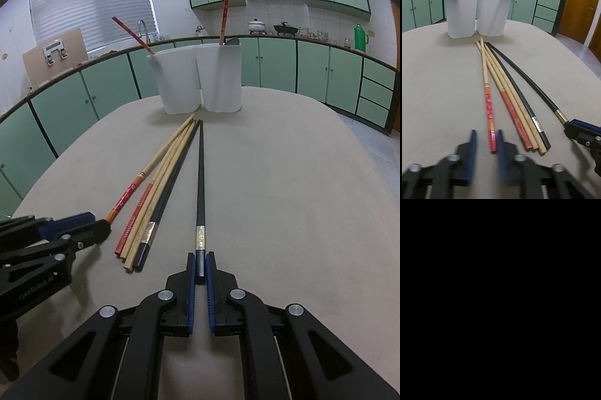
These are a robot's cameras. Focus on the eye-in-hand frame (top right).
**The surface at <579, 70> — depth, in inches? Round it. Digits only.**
10

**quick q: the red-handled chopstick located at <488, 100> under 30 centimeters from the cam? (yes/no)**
Yes

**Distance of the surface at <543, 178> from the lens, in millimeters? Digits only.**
65

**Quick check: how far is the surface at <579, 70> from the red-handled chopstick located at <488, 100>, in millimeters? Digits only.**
232

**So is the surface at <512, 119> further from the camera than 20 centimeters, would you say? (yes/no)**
No

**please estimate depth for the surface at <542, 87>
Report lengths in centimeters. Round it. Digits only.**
19

